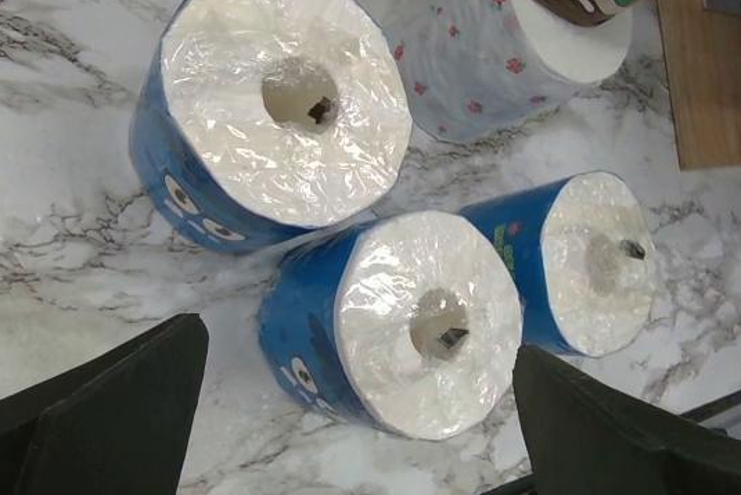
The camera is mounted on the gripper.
The side offset from the fingertips to the white roll @ (x=486, y=58) works out to 0.07 m right.
The white roll @ (x=486, y=58) has a depth from the camera of 0.31 m.
